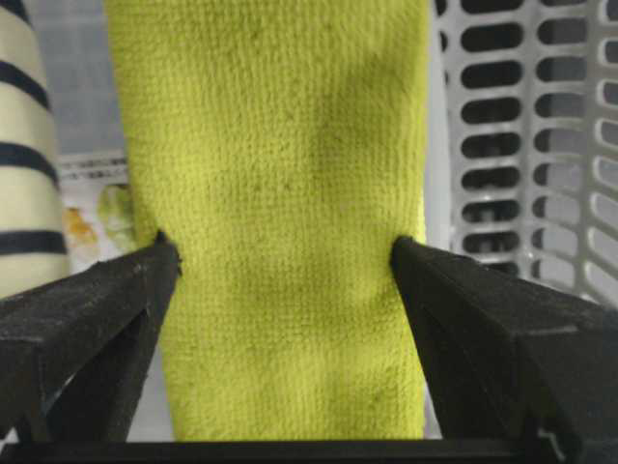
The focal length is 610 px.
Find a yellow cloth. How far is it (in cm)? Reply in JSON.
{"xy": [275, 193], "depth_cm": 15.7}
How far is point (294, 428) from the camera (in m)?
0.15
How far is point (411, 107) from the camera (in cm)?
13.2
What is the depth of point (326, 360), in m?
0.15
